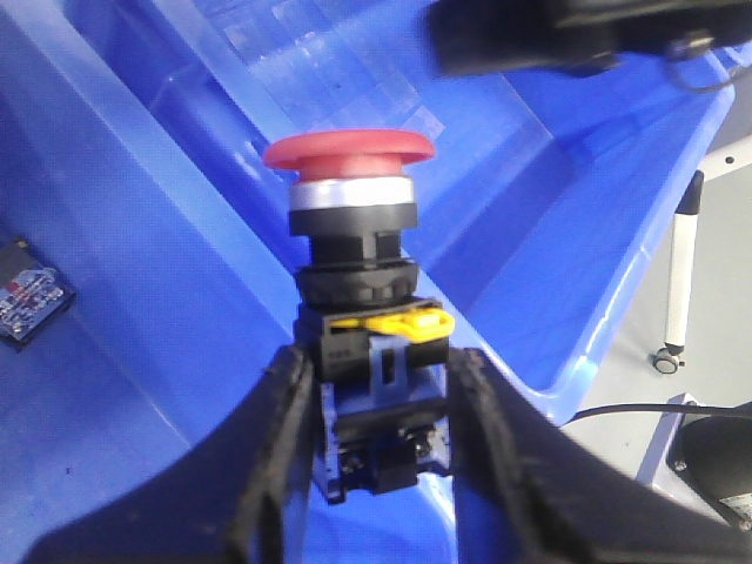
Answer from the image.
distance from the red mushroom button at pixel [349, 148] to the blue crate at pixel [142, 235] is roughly 14.2 cm
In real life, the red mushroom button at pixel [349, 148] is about 3.4 cm long.
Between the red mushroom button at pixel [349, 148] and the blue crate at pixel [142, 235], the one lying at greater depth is the blue crate.
